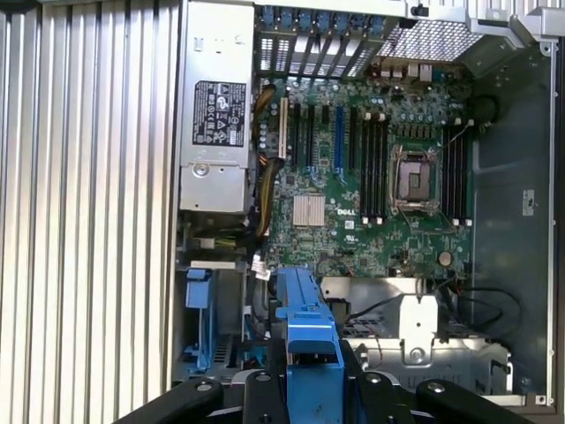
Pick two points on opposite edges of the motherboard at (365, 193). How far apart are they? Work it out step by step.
Real size ~ 28.6 cm
Endpoints: (365, 80), (365, 276)
Size in pixels = 276 - 80 = 196 px
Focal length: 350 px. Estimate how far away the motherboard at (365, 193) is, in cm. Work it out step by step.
Depth = focal length * real size / size in pixels = 350 * 28.6 / 196 = 51.1 cm
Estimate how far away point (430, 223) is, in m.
0.512
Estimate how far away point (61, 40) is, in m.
0.498
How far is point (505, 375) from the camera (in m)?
0.376
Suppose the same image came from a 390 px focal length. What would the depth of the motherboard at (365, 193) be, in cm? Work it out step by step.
Depth = focal length * real size / size in pixels = 390 * 28.6 / 196 = 56.9 cm
